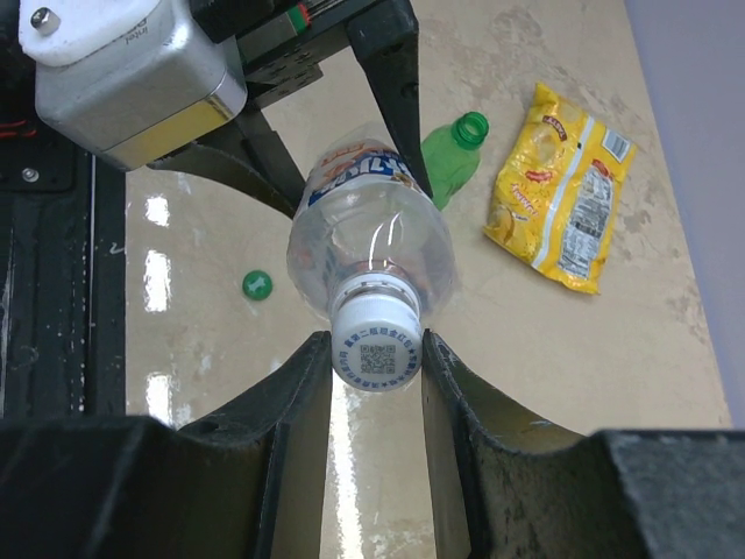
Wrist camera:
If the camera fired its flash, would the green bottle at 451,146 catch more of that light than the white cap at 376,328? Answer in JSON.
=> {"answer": "no"}
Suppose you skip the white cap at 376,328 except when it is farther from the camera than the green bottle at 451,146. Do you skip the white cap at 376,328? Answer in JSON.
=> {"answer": "yes"}
